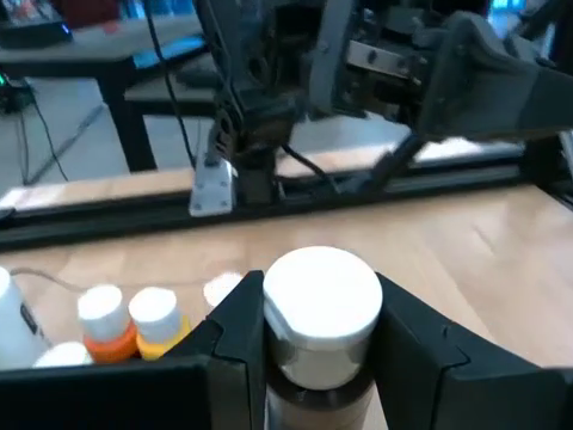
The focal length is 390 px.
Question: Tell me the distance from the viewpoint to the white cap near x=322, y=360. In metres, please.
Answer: 0.082 m

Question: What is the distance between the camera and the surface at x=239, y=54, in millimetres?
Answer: 393 mm

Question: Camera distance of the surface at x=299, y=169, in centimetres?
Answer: 56.7 cm

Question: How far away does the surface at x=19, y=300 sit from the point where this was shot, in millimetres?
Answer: 195 mm

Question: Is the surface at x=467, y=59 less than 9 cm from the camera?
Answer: No

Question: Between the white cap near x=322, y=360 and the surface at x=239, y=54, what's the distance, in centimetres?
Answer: 37.1 cm

